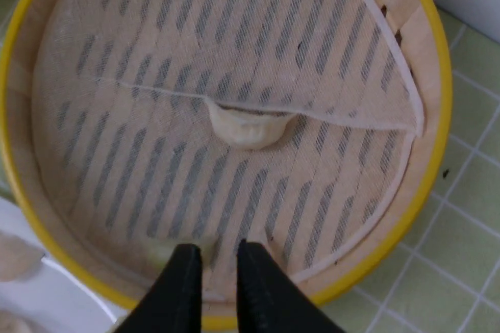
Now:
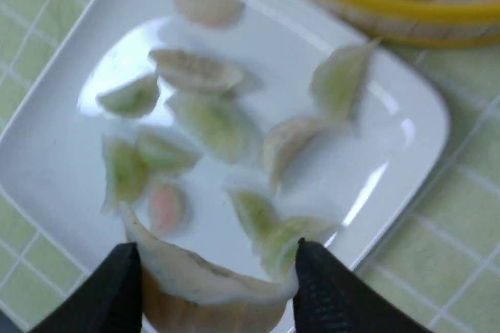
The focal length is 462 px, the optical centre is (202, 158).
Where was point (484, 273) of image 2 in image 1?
out of view
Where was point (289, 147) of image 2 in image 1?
out of view
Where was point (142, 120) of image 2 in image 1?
out of view
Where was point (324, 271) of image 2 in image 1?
on the gripper
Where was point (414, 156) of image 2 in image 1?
out of view
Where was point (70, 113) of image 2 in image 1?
out of view
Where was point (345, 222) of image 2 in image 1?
out of view
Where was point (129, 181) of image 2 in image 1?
out of view
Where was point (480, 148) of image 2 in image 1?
out of view
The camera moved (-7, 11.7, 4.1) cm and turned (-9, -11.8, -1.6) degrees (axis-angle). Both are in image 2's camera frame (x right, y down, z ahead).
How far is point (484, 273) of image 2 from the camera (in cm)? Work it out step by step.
Same point in image 1: out of view, so can't triangulate
Estimated depth ~ 26.4 cm
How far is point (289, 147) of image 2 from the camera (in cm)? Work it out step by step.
Same point in image 1: out of view, so can't triangulate
Estimated depth ~ 27.2 cm
